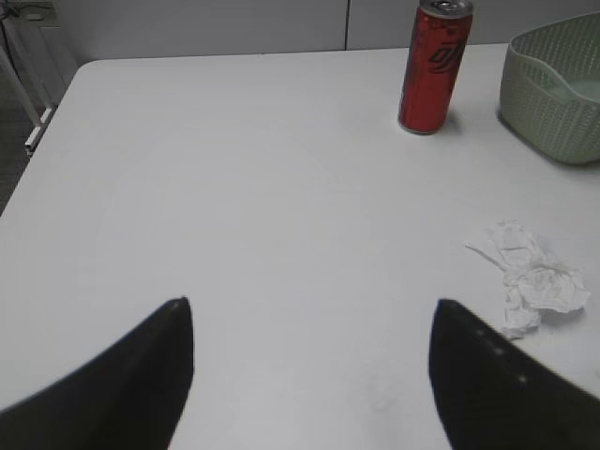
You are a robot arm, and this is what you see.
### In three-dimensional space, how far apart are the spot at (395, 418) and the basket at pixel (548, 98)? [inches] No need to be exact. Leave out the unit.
14

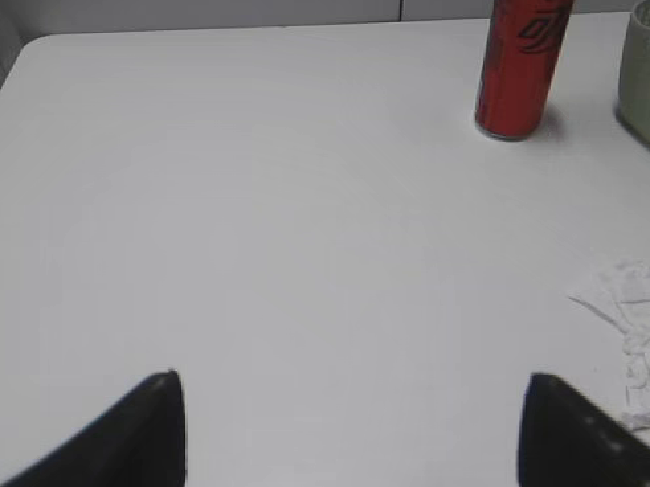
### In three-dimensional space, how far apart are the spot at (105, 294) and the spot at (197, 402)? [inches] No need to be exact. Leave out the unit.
5

